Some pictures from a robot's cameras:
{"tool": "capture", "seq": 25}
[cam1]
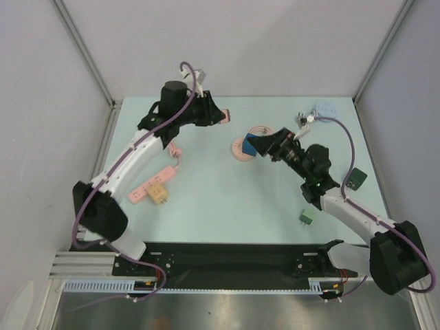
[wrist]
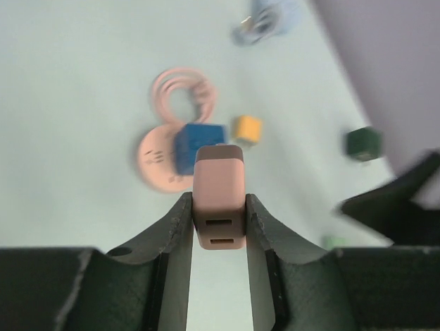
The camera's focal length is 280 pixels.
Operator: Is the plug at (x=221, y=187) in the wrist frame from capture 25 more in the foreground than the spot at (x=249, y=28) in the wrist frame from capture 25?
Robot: Yes
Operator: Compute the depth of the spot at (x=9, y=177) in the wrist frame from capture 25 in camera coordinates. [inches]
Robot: 13.1 inches
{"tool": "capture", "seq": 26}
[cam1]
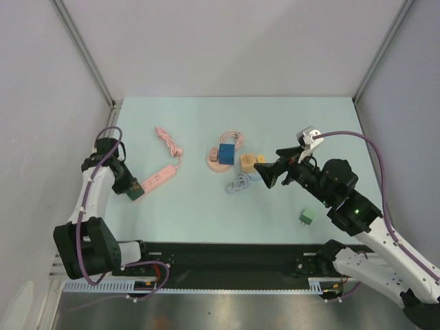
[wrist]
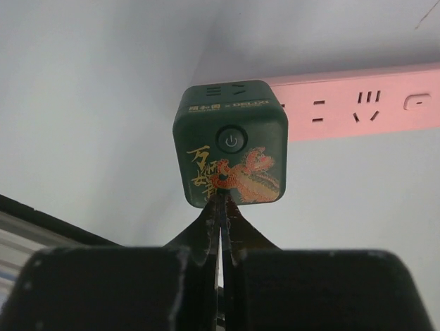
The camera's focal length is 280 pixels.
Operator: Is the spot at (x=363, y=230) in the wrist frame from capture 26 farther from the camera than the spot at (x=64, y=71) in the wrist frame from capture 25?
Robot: No
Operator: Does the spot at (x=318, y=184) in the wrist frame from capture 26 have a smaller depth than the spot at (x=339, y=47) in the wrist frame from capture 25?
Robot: Yes
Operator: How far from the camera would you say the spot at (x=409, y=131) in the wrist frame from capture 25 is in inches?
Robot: 26.2 inches
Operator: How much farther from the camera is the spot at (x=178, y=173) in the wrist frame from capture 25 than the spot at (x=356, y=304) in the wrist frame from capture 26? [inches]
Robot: 14.5 inches
